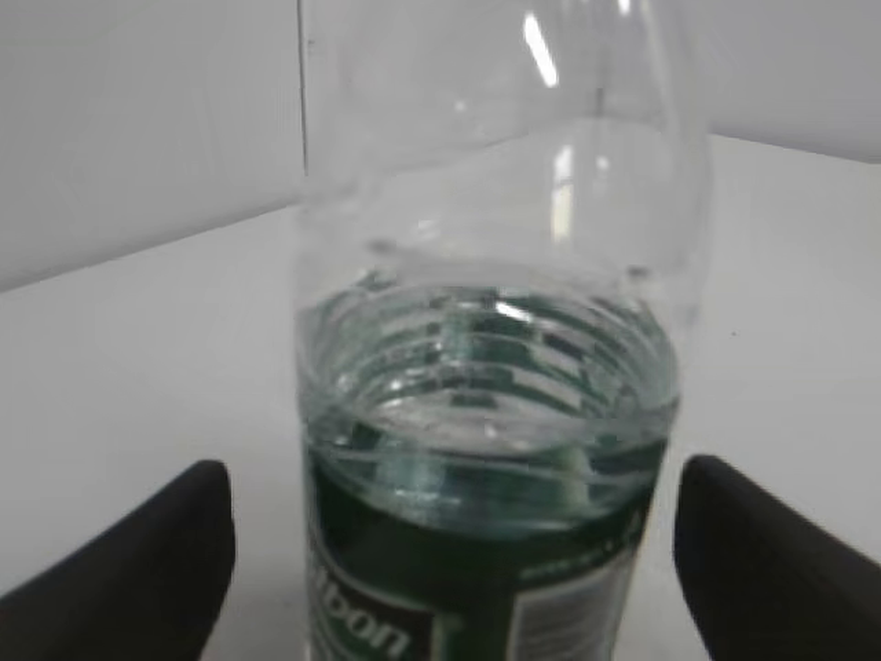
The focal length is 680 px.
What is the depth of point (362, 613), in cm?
9.9
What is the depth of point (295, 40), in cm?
39.3
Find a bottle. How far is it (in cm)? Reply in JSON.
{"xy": [503, 226], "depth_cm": 42.3}
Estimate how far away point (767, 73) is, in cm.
62.0
